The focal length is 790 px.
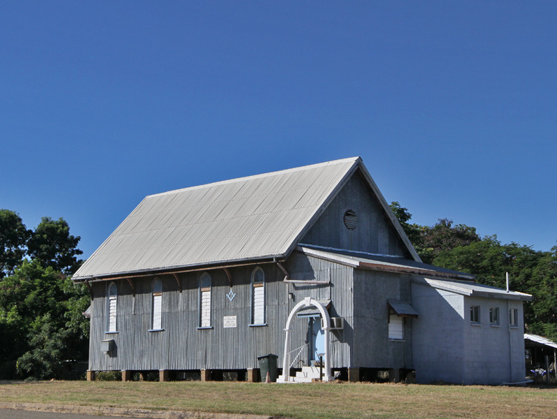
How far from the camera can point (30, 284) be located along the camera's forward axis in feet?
175

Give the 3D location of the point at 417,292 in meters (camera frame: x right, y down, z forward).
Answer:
(5.52, 3.27, 31.35)

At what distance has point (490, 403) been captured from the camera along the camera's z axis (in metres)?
19.6

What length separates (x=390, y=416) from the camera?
1666 centimetres

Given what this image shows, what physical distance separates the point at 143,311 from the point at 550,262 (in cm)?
2316

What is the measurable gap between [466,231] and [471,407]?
200ft

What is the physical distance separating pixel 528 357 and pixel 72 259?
44.9m

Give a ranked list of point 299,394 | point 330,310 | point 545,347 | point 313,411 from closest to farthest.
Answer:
1. point 313,411
2. point 299,394
3. point 330,310
4. point 545,347

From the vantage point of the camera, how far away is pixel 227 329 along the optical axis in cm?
3291

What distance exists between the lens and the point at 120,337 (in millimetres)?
37559

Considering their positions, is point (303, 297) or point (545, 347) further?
point (545, 347)

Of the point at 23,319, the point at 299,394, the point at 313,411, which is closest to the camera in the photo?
the point at 313,411

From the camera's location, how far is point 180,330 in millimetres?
34811

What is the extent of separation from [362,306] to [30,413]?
1339 centimetres

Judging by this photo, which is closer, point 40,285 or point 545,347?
point 545,347

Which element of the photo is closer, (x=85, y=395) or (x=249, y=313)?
(x=85, y=395)

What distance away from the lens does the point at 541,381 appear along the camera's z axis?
36.6m

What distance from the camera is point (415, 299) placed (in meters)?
31.4

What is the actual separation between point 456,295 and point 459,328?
4.12 feet

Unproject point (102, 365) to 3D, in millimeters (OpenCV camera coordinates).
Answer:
(-8473, 7515, 38152)

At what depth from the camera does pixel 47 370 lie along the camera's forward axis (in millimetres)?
41495

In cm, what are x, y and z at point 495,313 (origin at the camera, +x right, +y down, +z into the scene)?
(866, 413, 3160)

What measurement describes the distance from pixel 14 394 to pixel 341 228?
14.9 meters
